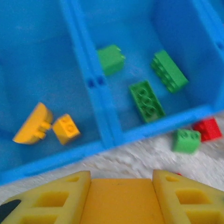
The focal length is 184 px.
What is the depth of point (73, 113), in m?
0.293
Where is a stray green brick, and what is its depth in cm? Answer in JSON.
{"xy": [187, 140], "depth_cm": 26.1}
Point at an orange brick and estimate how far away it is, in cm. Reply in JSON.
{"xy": [121, 203], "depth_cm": 7.4}
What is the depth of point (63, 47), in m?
0.323
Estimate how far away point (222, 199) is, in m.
0.062
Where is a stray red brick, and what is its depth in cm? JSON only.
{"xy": [208, 129], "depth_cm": 26.3}
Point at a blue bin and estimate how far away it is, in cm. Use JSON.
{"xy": [107, 116], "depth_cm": 19.1}
